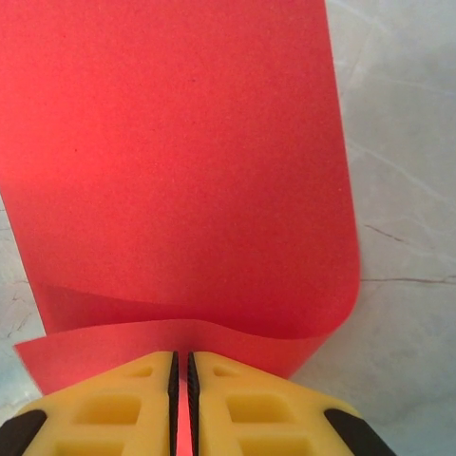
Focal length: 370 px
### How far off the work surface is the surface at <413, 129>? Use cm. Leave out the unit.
0.0

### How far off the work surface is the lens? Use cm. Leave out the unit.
7.7

